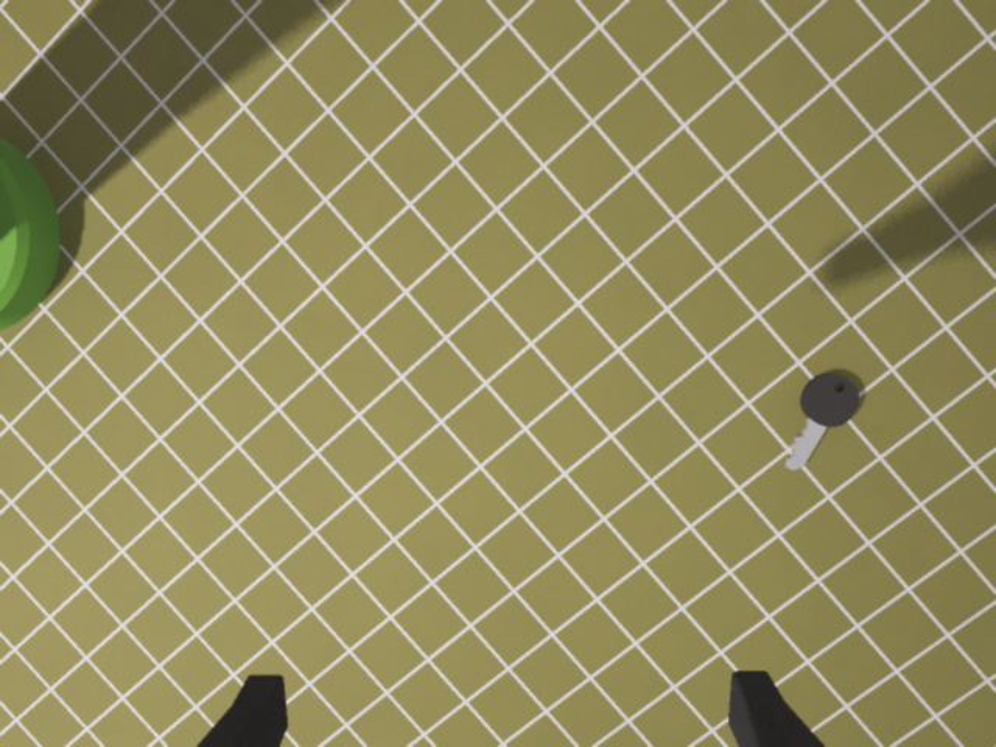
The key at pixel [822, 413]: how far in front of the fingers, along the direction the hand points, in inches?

5.6 in forward.

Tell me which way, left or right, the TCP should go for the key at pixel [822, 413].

Easy: right.

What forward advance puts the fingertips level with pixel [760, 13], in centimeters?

That'd be 16.4 cm.

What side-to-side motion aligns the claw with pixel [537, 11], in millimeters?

It comes to 13 mm right.

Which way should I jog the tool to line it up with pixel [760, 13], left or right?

From what I can see, right.

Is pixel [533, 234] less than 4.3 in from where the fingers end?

no

